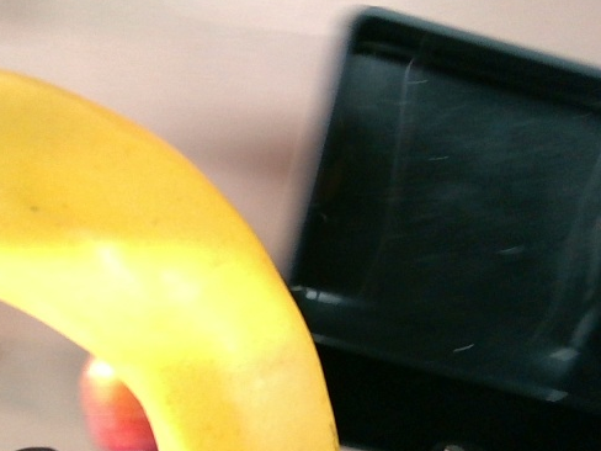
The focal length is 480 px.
Input: What is the Euclidean distance between the spot at pixel x=452, y=97 and the spot at pixel x=281, y=78 (m)?
Output: 0.111
Input: Give me the range from the camera to the spot at pixel x=176, y=186. Report lengths in m.
Output: 0.087
Input: So how far away from us is the spot at pixel x=144, y=248 in this picture (m)?
Output: 0.082
Input: Distance of the spot at pixel x=528, y=406 from the lens (m)?
Output: 0.370
